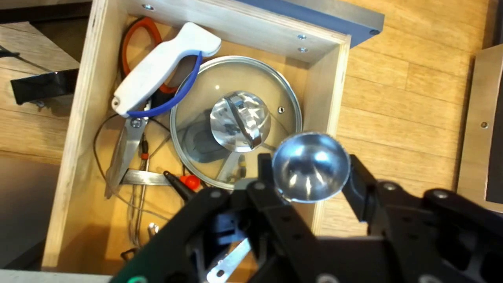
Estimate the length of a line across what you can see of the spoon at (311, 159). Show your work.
Physical size ≈ 3.8 cm
Edge pixels: (311, 132), (311, 203)
Size in pixels = 203 - 132 = 71 px
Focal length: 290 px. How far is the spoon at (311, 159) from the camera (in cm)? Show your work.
Distance from the camera = focal length × physical size / size in pixels = 290 × 3.8 / 71 = 15.5 cm
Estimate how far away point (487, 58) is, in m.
1.372
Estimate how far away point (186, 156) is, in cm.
35.6
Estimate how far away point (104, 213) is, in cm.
34.6
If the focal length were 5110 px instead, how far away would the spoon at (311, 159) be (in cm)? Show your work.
Distance from the camera = focal length × physical size / size in pixels = 5110 × 3.8 / 71 = 273.5 cm
